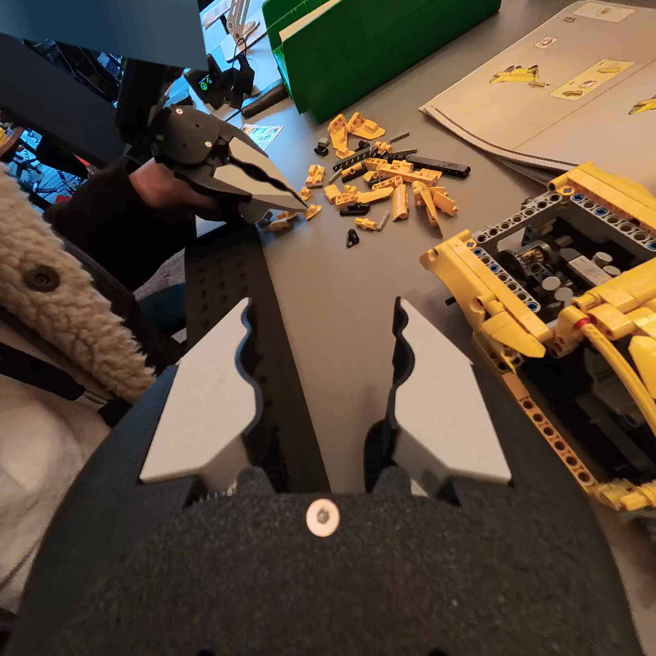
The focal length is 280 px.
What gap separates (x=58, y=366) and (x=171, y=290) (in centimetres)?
23.2

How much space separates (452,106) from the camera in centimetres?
30.7

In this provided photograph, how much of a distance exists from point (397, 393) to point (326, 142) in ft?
1.313

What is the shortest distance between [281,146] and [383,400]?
420 mm

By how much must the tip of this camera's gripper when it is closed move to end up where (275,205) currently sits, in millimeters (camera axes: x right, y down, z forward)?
(-57, -120, 150)

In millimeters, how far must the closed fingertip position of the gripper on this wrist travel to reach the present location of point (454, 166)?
216

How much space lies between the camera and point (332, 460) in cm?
20.1

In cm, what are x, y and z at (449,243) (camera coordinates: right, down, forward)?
(8.2, -5.7, 18.5)

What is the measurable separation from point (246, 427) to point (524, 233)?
0.226 metres

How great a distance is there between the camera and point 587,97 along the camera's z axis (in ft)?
0.787

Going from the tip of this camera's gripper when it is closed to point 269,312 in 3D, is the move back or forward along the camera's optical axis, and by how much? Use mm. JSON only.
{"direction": "forward", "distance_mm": 117}

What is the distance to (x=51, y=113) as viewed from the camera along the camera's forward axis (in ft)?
2.418

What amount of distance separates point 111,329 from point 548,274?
1.011 feet

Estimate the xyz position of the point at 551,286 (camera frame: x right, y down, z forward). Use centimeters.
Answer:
(12.6, -2.3, 15.5)

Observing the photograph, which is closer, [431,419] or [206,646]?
[206,646]

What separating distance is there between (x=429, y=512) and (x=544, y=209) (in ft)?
0.664

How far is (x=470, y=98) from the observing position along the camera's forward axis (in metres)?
0.301

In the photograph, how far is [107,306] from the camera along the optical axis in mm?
218

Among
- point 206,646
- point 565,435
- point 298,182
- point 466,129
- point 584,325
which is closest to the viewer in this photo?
point 206,646

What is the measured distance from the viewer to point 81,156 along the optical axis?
29.60 inches

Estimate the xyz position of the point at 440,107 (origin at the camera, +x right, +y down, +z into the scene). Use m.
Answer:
(0.129, -0.252, 0.314)

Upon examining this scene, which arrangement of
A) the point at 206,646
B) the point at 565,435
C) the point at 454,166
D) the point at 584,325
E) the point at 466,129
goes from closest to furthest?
1. the point at 206,646
2. the point at 584,325
3. the point at 565,435
4. the point at 454,166
5. the point at 466,129

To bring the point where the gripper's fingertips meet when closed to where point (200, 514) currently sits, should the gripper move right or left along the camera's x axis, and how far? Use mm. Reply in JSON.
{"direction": "left", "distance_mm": 22}

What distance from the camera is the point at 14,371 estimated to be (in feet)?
0.591

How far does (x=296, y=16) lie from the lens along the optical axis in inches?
17.46

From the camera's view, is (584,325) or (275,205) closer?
(584,325)
